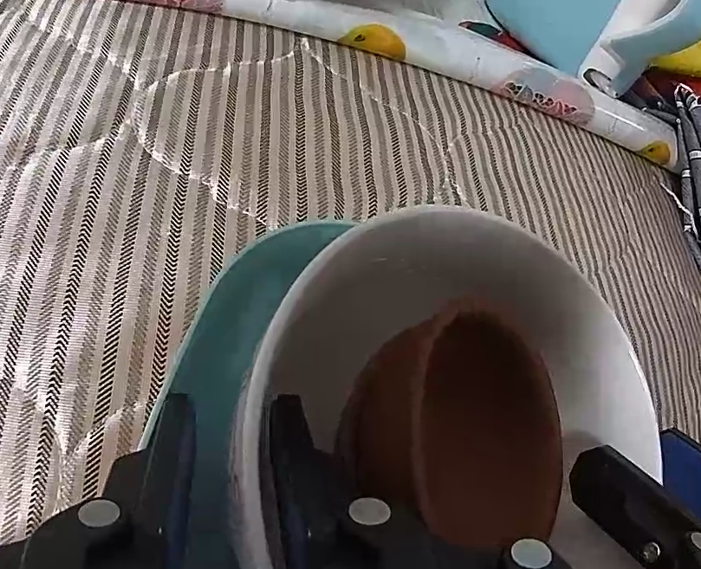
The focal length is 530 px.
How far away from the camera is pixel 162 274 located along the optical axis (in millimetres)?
173

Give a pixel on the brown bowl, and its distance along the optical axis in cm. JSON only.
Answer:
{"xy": [482, 421], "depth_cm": 13.3}

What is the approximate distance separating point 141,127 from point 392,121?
4.82 inches

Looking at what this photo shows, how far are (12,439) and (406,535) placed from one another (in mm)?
119

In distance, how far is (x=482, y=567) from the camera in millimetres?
76

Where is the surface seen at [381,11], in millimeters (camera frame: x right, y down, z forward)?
(24, -153, 274)

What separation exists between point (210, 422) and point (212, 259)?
0.082 meters

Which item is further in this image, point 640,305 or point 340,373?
point 640,305

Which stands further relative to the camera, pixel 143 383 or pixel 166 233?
pixel 166 233

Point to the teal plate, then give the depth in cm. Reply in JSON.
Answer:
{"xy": [217, 332], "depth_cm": 12.5}

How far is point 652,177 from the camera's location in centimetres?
36.9

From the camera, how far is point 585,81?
0.345 m

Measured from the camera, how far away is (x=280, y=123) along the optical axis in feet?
0.744

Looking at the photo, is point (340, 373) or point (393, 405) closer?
point (393, 405)

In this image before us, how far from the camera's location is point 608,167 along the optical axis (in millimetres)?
337

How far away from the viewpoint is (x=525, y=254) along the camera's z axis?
14.0 centimetres

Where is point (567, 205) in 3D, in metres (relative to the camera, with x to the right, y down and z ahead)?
(0.128, -0.044, 0.290)

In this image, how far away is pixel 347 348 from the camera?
0.134m

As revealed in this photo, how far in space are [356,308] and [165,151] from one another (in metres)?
0.114
